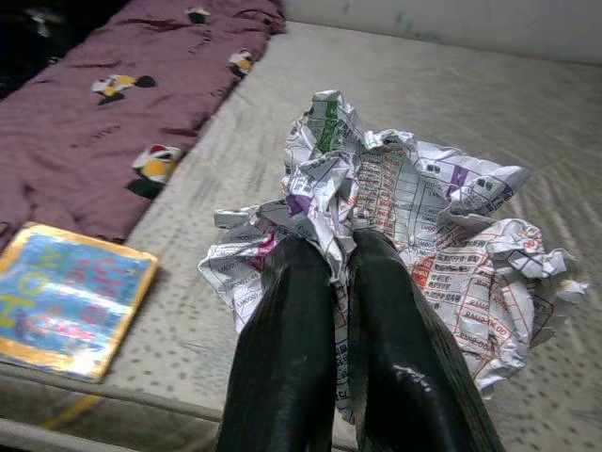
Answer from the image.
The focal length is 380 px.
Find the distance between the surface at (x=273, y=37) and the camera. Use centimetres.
Looks like 120.2 centimetres.
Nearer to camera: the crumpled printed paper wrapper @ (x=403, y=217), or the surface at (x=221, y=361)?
The crumpled printed paper wrapper @ (x=403, y=217) is nearer.
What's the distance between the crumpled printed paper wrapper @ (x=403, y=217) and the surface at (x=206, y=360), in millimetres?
About 380 millimetres apart.
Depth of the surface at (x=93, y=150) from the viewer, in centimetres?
About 67.5 centimetres from the camera.
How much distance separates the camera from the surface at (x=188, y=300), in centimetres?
It's roughly 49.6 centimetres from the lens.
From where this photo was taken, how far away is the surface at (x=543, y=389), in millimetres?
Its depth is about 449 millimetres.
